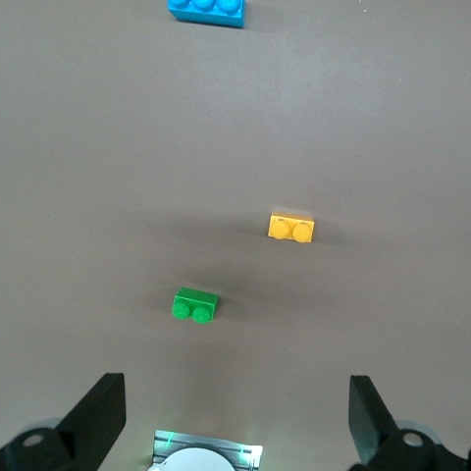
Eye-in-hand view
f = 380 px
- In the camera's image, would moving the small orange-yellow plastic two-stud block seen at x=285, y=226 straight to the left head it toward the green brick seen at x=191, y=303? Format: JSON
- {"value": "yes"}
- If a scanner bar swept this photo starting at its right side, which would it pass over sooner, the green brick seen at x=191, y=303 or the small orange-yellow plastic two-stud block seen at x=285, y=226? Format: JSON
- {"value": "the small orange-yellow plastic two-stud block"}
